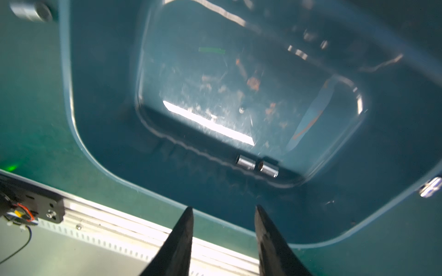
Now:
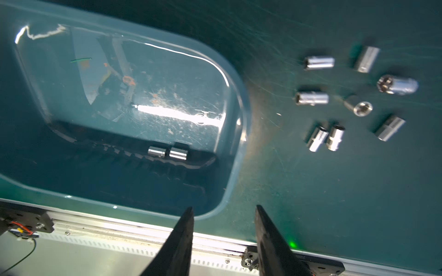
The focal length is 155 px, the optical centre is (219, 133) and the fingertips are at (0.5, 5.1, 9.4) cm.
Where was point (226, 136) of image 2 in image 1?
[333, 164]
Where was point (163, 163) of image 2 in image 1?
[243, 174]
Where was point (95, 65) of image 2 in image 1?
[224, 59]
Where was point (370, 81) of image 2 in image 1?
out of view
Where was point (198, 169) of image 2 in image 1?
[279, 188]
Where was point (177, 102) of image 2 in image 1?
[292, 118]
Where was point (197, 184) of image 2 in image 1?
[271, 203]
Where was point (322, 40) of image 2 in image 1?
out of view
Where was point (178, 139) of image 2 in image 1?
[271, 153]
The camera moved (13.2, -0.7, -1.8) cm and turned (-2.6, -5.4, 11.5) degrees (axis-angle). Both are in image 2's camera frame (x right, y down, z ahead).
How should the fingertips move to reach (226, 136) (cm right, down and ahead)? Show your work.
Same point in image 1: (333, 164)
Lens distortion: small
Corrected for the turn = (333, 164) rotated by (2.6, 5.4, -11.5) degrees = (360, 132)
Parallax in x = 360 - 226 = 134 px
Pixels from centre = 360 - 219 = 141 px
Depth = (focal length · move right - pixels from centre · move ahead) / parallax = (155 · 13.2 - 141 · (-1.8)) / 134 = (2046 - (-253.8)) / 134 = 2299.8 / 134 = 17.2 cm
Right of the camera = (x - centre x) · depth / focal length = (226 - 219) · 17.2 / 155 = 0.8 cm
Down from the camera = (y - centre y) · depth / focal length = (136 - 133) · 17.2 / 155 = 0.3 cm
From the fingertips = (right, down, depth) - fingertips = (0.8, 0.3, 17.2) - (0.5, 5.1, 9.4) = (0.3, -4.8, 7.8) cm
Would the fingertips close on that exact spot? no
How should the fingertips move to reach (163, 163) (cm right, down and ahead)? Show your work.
Same point in image 1: (243, 174)
Lens distortion: small
Corrected for the turn = (243, 174) rotated by (2.6, 5.4, -11.5) degrees = (265, 160)
Parallax in x = 265 - 163 = 102 px
Pixels from centre = 265 - 219 = 46 px
Depth = (focal length · move right - pixels from centre · move ahead) / parallax = (155 · 13.2 - 46 · (-1.8)) / 102 = (2046 - (-82.8)) / 102 = 2128.8 / 102 = 20.9 cm
Right of the camera ≈ -7.7 cm
Down from the camera ≈ 3.7 cm
From the fingertips = (right, down, depth) - fingertips = (-7.7, 3.7, 20.9) - (0.5, 5.1, 9.4) = (-8.2, -1.4, 11.5) cm
Would the fingertips close on that exact spot? no
